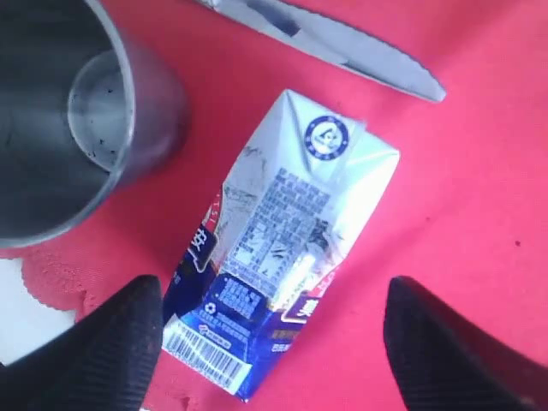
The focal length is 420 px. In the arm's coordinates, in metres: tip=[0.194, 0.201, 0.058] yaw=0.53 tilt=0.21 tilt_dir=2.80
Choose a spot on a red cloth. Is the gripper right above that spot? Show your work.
Red cloth: at (459, 222)
Spot straight below the gripper: (283, 281)
Error right in the picture ≈ 0.068 m
Error up in the picture ≈ 0.010 m
Picture right, in the arm's axes = (cos(yaw), sin(yaw)) = (cos(0.53), sin(0.53)) = (0.863, 0.506)
Picture up, in the arm's axes = (-sin(yaw), cos(yaw)) = (-0.506, 0.863)
Move = error right × picture right + error up × picture up = 0.068 × (0.863, 0.506) + 0.010 × (-0.506, 0.863) = (0.054, 0.043) m
Goal = tip + move = (0.194, 0.201) + (0.054, 0.043) = (0.248, 0.244) m
Length of the move = √(0.054² + 0.043²) = 0.069 m
Lined up (within 0.02 m)? 0.069 ≥ 0.02, so no
